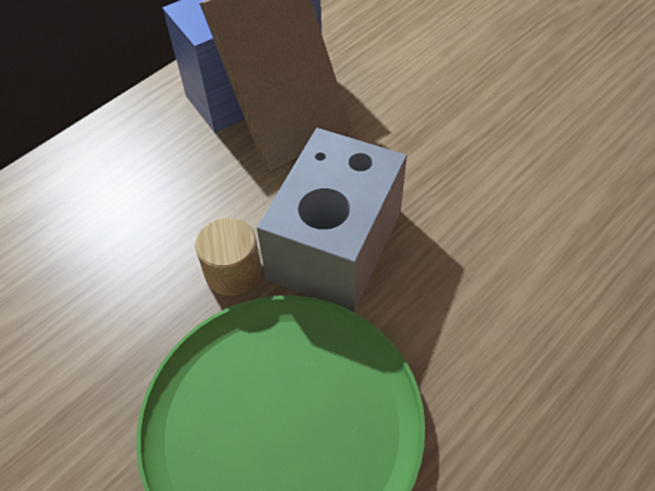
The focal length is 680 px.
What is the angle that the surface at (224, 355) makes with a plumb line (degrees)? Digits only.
90
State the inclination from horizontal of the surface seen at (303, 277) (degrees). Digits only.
90
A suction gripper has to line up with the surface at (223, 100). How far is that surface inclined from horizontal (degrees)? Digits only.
90
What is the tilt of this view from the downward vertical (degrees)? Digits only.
34
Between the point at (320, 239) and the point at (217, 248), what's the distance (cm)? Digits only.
7
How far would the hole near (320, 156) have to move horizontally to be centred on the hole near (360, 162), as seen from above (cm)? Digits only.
3
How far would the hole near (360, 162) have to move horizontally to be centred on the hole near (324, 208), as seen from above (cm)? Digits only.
4
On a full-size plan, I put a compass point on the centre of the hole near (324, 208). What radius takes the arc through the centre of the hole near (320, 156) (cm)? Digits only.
4
